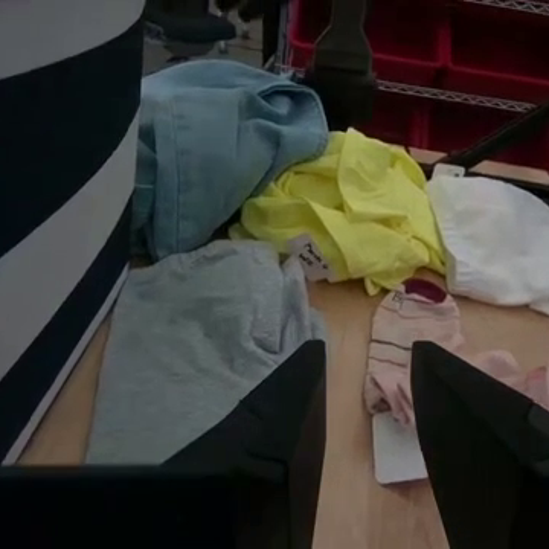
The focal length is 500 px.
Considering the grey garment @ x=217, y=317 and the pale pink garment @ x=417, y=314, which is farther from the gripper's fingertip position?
pale pink garment

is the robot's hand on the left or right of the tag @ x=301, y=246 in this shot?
right

